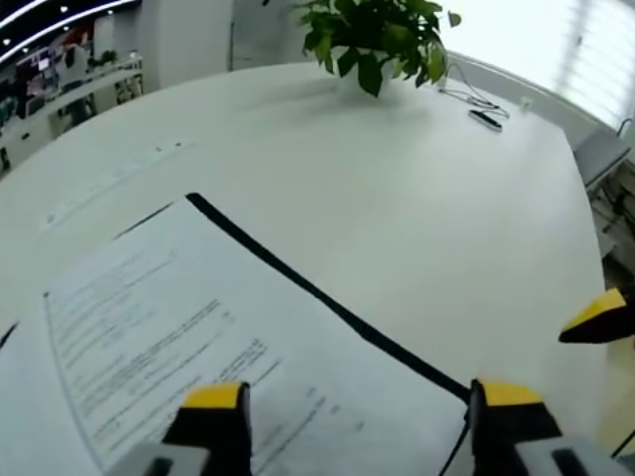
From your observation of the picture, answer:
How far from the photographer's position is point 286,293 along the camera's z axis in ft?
0.610

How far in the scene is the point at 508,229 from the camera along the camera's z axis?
26.9 cm

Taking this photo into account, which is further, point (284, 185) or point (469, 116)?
point (469, 116)

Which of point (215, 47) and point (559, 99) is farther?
point (215, 47)

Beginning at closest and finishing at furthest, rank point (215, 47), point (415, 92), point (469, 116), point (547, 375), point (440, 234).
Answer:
point (547, 375), point (440, 234), point (469, 116), point (415, 92), point (215, 47)

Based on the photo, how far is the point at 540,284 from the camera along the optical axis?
208mm

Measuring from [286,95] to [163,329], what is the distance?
0.597 metres

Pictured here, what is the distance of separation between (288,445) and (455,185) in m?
0.343

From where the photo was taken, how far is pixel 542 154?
0.529 meters

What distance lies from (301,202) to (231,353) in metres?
0.167

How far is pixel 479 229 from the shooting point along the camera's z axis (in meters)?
0.266

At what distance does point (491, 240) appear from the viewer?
0.831 feet

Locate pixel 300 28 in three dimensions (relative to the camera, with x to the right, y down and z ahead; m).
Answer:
(-0.258, -2.049, 2.210)

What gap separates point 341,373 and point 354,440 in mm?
39

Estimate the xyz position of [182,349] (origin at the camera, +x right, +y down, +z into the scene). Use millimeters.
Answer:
(-86, 66, 150)

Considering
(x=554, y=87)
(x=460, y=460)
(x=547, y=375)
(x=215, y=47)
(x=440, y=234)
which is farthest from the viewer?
(x=215, y=47)

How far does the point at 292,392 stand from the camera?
135 mm

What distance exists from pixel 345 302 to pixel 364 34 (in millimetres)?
584

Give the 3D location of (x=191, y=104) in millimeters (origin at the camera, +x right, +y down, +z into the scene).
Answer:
(-304, -310, 563)

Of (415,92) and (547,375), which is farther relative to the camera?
(415,92)

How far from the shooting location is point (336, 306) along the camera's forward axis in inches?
7.49

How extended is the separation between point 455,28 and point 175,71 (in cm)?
237.0

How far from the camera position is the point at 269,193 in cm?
29.1
